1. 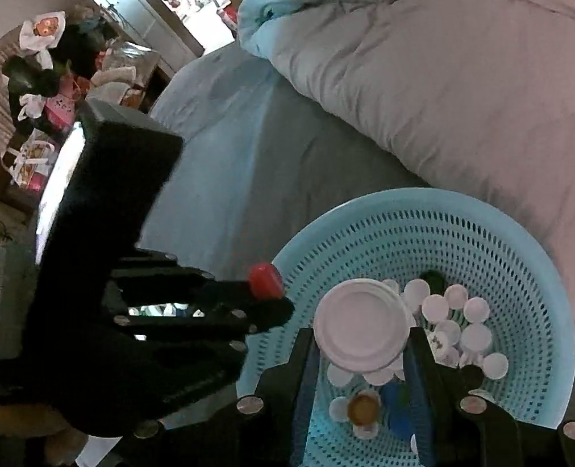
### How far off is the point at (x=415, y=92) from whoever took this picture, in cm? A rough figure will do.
44

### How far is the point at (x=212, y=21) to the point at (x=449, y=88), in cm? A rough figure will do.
334

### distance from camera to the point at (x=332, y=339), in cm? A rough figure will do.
11

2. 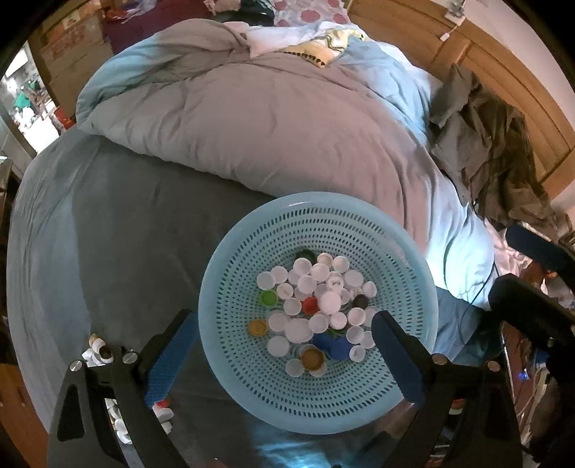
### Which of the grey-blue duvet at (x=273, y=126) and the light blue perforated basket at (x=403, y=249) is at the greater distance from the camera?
grey-blue duvet

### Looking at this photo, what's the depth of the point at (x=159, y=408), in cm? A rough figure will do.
27

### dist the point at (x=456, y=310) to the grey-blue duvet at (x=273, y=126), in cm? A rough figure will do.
60

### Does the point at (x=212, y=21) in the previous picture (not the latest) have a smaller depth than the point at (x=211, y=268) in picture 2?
nope

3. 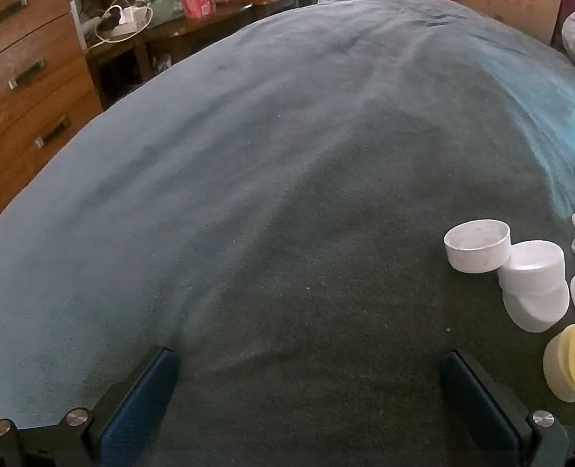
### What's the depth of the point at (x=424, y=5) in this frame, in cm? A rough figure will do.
57

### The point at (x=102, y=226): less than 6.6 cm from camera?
nope

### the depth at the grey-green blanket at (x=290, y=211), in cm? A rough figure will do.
15

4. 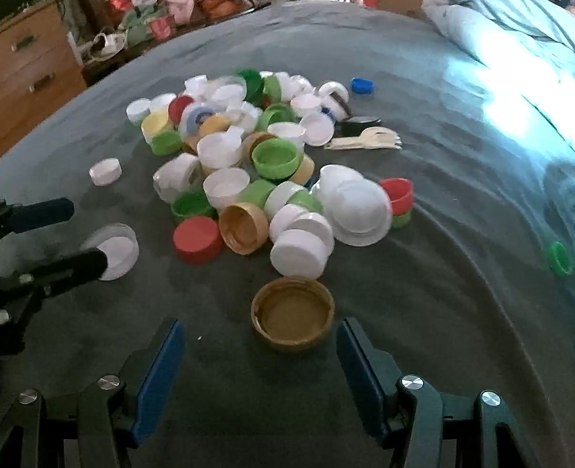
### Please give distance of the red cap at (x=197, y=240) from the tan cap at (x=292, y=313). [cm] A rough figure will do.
7

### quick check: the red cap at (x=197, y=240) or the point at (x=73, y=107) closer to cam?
red cap at (x=197, y=240)

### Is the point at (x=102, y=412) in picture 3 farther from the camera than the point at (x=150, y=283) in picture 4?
nope

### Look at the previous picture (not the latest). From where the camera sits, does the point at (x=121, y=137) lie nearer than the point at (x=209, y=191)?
nope

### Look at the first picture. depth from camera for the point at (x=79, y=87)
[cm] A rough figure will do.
148

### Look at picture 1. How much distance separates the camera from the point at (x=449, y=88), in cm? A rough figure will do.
40

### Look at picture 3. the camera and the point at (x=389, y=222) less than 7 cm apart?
nope

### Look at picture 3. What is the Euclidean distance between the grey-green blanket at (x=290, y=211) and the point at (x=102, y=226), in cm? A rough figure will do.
10

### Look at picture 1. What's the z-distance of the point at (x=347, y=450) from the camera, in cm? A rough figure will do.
31

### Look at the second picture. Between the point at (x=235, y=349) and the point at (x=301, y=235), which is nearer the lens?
point at (x=235, y=349)

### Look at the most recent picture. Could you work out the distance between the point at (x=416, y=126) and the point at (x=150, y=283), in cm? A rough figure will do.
28

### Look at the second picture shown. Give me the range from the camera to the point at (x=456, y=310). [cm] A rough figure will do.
40

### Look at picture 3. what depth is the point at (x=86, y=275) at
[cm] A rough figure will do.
13

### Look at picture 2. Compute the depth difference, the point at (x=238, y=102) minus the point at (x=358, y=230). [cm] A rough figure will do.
8

